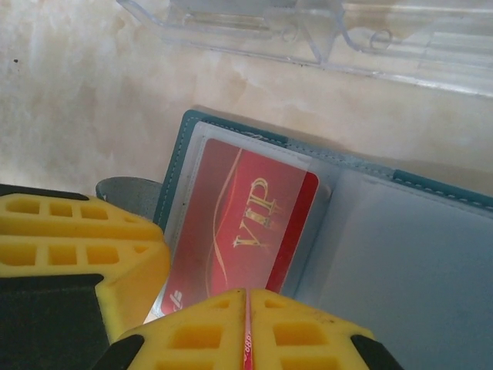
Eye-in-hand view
### How far should you strafe to line up with the red VIP credit card @ (250, 202)?
Right: 0.1 cm.

### Would the jaws have to travel up or down in the wrist-cam image to be aimed directly at the red VIP credit card @ (250, 202)?
Up.

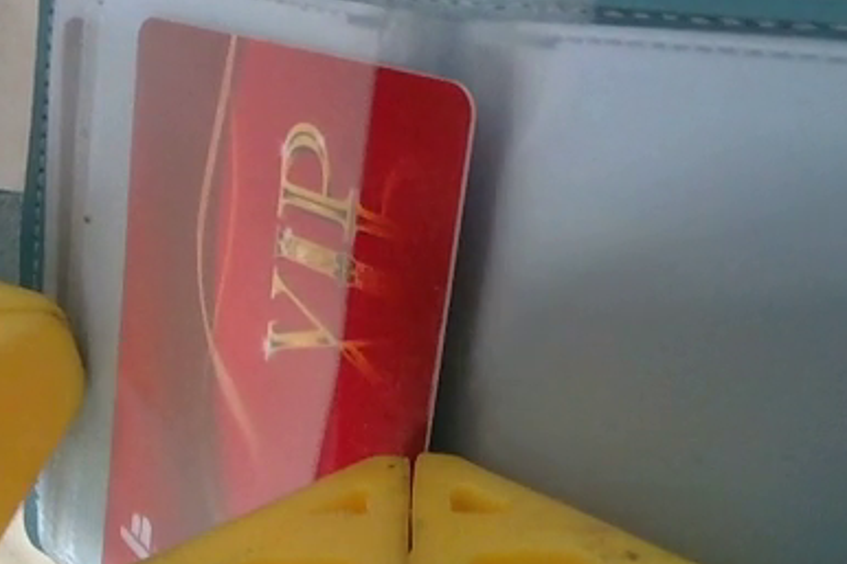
### How far should you strafe to line up with the red VIP card @ (299, 176)?
Left: 1.2 cm.

### Would the jaws have to travel up or down in the wrist-cam image to be aimed directly at the red VIP card @ (299, 176)?
Up.

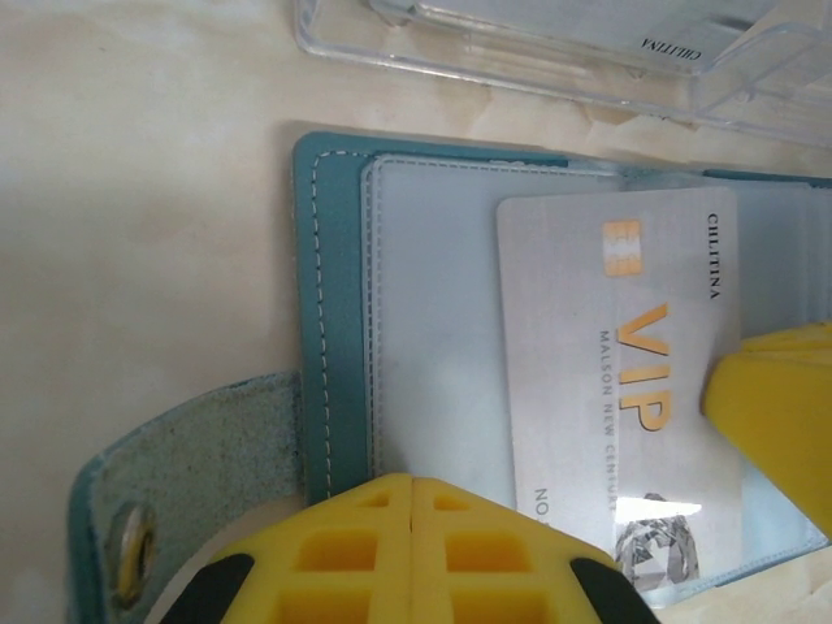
### How far should you strafe to line up with the pale VIP card @ (622, 286)?
Right: 4.4 cm.

### Would the jaws have to travel up or down in the wrist-cam image to be aimed directly at the pale VIP card @ (622, 286)?
Up.

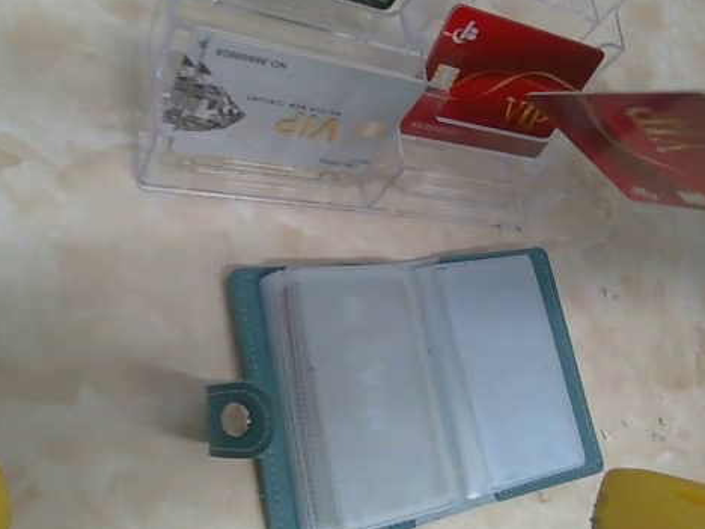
### How far should you strafe to line up with the teal card holder @ (265, 442)?
Left: 1.2 cm.

### Would the jaws have to travel up or down in the wrist-cam image to be aimed directly at the white VIP card @ (249, 100)?
Up.

